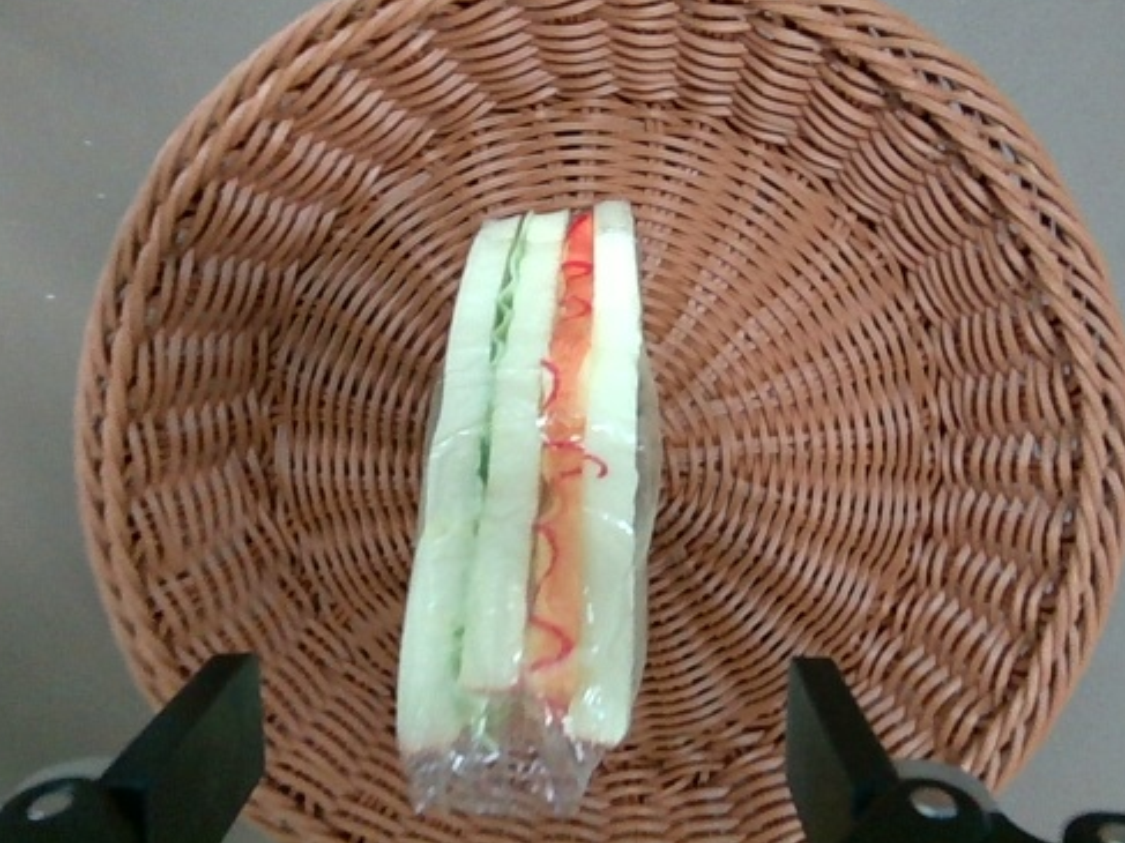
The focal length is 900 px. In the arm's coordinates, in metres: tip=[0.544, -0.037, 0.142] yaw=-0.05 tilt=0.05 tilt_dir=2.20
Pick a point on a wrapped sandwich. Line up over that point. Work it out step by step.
Wrapped sandwich: pixel (530, 534)
Where the gripper would land: (541, 626)
Error right in the image ≈ -0.003 m
Error up in the image ≈ 0.016 m
Image right, in the arm's axes = (cos(yaw), sin(yaw)) = (cos(-0.05), sin(-0.05)) = (0.999, -0.050)
Image up, in the arm's axes = (-sin(yaw), cos(yaw)) = (0.050, 0.999)
Move = error right × image right + error up × image up = -0.003 × (0.999, -0.050) + 0.016 × (0.050, 0.999) = (-0.002, 0.016) m
Target = tip + move = (0.544, -0.037) + (-0.002, 0.016) = (0.542, -0.021) m
Length of the move = √((-0.002)² + 0.016²) = 0.016 m
Lined up already (within 0.02 m)? 0.016 < 0.02, so yes
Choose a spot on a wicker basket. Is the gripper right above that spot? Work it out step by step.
Wicker basket: pixel (890, 306)
Where the gripper would land: (541, 626)
Error right in the image ≈ 0.100 m
Error up in the image ≈ 0.061 m
Image right, in the arm's axes = (cos(yaw), sin(yaw)) = (cos(-0.05), sin(-0.05)) = (0.999, -0.050)
Image up, in the arm's axes = (-sin(yaw), cos(yaw)) = (0.050, 0.999)
Move = error right × image right + error up × image up = 0.100 × (0.999, -0.050) + 0.061 × (0.050, 0.999) = (0.103, 0.056) m
Target = tip + move = (0.544, -0.037) + (0.103, 0.056) = (0.647, 0.019) m
Length of the move = √(0.103² + 0.056²) = 0.117 m
Lined up (within 0.02 m)? 0.117 ≥ 0.02, so no
